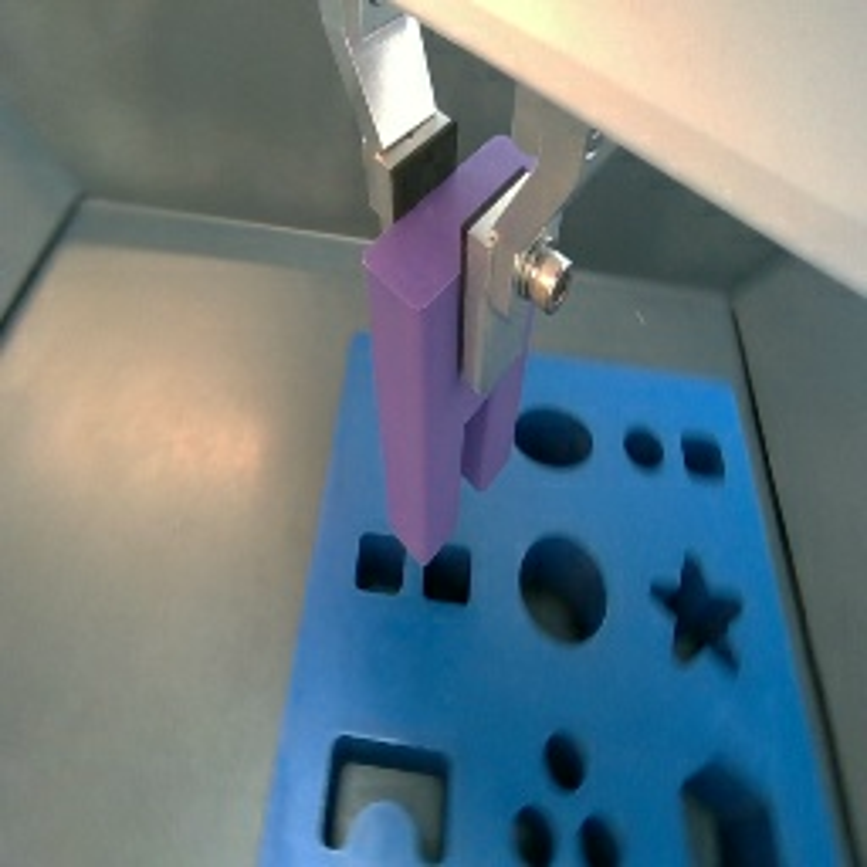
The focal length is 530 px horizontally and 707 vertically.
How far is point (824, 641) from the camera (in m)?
0.295
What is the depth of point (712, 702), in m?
0.236
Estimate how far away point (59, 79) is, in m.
0.374
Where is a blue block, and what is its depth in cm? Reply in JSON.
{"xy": [597, 665], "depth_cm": 24.1}
